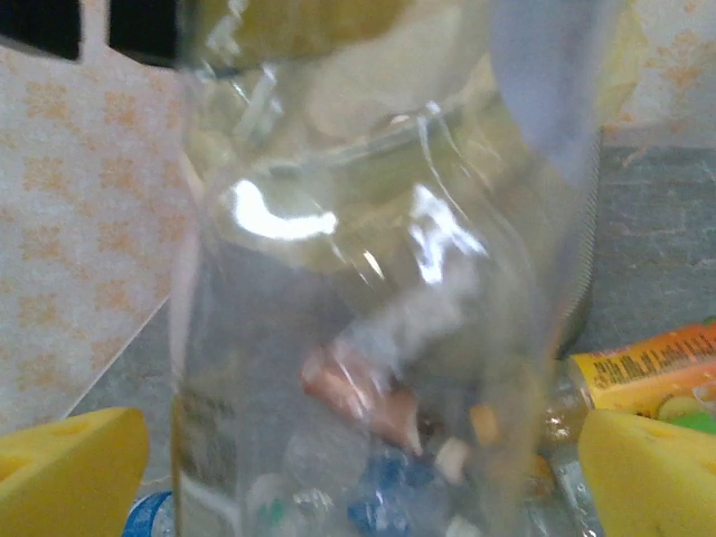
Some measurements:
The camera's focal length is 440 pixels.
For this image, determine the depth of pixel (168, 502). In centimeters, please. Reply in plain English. Looking through the camera, pixel (168, 502) is about 38.1 cm away.
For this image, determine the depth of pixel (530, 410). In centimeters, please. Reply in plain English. Looking through the camera, pixel (530, 410) is about 32.0 cm away.
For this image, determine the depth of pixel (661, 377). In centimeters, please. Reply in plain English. Looking through the camera, pixel (661, 377) is about 28.0 cm away.
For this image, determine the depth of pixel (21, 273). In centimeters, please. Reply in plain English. Looking through the camera, pixel (21, 273) is about 58.9 cm away.
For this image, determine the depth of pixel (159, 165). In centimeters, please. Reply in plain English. Looking through the camera, pixel (159, 165) is about 70.4 cm away.
